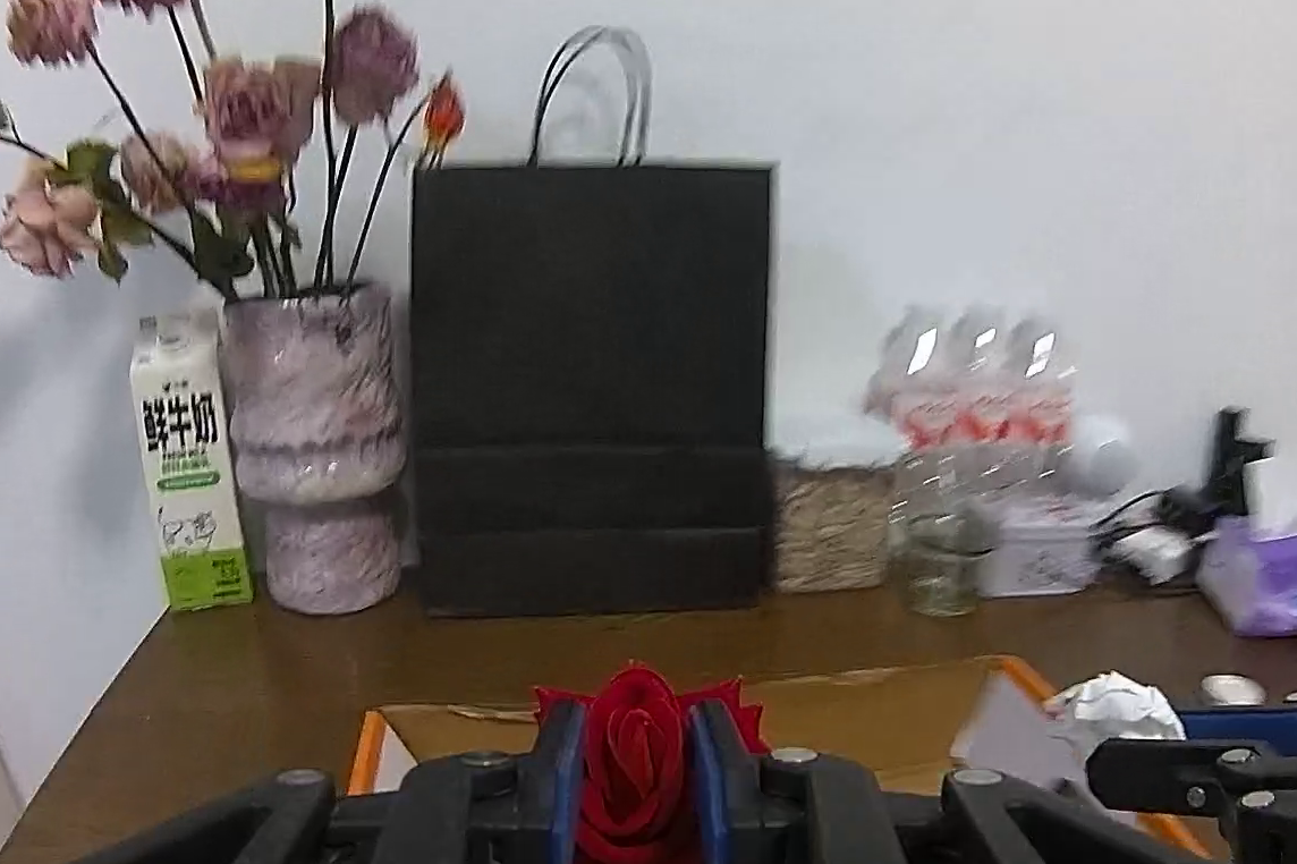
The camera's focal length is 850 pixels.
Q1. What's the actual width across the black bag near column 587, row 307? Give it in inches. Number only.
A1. 9.7

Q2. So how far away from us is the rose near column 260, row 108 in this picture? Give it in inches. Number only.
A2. 15.9

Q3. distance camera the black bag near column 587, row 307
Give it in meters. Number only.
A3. 0.569

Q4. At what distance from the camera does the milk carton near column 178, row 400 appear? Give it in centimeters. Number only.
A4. 56.5

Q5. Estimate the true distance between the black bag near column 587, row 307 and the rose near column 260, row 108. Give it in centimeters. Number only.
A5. 25.8

